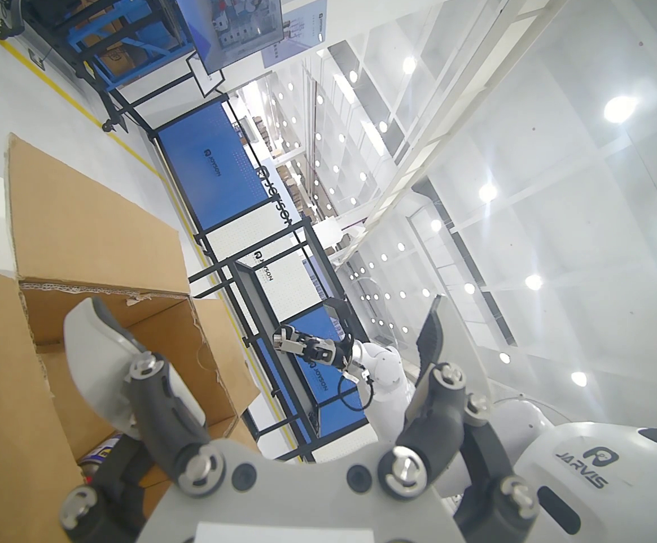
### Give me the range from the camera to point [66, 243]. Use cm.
22 cm

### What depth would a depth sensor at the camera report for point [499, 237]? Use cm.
452 cm

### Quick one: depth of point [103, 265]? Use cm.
26 cm

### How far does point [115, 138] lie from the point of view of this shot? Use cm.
228 cm

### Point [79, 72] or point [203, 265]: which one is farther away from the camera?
point [203, 265]

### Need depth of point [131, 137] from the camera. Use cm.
264 cm

